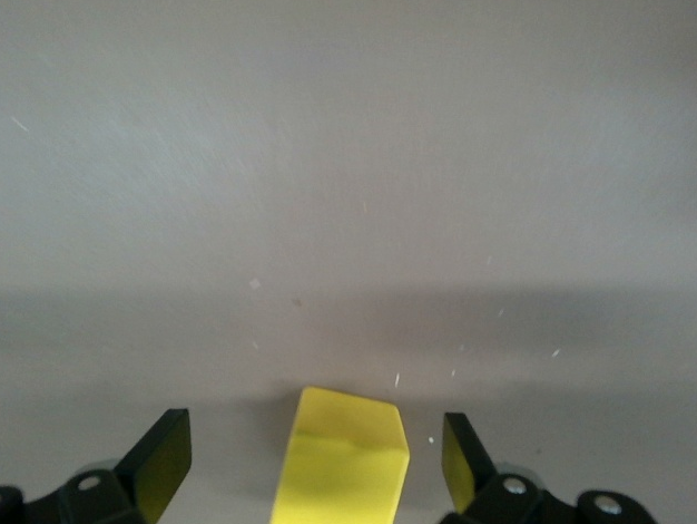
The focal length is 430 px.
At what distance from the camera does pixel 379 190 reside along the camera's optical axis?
211 mm

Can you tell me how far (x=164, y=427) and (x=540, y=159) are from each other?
196mm

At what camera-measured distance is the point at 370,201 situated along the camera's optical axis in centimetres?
21.2

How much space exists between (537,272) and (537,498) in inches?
5.27

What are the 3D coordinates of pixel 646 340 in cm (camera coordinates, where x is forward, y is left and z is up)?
(21.4, -15.0, -3.9)

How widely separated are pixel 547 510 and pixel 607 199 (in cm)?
16.1

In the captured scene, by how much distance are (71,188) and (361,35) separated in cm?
16.2

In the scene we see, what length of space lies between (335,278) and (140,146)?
0.117 metres

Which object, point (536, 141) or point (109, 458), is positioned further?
point (109, 458)

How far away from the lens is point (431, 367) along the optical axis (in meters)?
0.219

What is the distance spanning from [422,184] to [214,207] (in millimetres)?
104

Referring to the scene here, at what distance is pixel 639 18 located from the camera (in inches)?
7.93

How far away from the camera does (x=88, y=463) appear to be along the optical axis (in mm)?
228

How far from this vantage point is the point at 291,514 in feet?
0.573

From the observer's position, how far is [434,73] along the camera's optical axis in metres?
0.206

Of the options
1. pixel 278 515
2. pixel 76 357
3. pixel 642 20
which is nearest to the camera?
pixel 278 515

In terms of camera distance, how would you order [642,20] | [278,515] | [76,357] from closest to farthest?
[278,515]
[642,20]
[76,357]

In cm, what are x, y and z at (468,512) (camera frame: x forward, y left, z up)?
(9.4, -2.6, -5.5)

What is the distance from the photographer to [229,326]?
8.64 inches

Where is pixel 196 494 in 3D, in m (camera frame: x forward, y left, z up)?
(0.228, 0.082, -0.125)

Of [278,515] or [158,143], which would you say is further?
[158,143]

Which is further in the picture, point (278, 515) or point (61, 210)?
point (61, 210)

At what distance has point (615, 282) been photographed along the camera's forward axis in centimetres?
21.2
